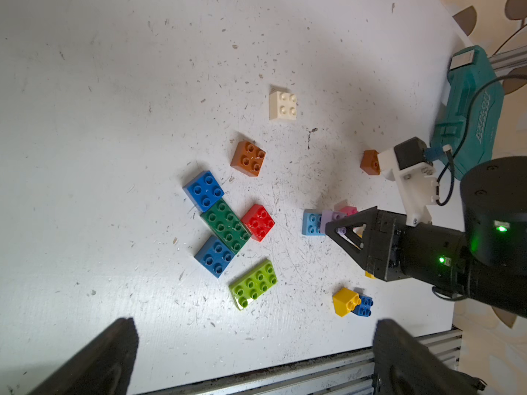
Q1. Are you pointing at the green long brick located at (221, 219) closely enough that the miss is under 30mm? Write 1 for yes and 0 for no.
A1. 0

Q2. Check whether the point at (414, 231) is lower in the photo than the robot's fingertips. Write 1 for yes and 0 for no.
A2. 0

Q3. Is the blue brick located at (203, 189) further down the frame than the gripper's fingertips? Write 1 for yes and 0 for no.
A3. 0

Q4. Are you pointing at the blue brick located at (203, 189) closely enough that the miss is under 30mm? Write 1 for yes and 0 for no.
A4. 0

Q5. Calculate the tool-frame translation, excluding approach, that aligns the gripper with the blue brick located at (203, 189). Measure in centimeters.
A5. 5.6cm to the left / 3.0cm down

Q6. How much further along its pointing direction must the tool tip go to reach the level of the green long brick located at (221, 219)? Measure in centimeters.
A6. Approx. 18.3cm

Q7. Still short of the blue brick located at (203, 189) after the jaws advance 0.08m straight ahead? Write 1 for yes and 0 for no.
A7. 1

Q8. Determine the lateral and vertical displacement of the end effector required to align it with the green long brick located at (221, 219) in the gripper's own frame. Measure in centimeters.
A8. 4.0cm to the left / 6.9cm down

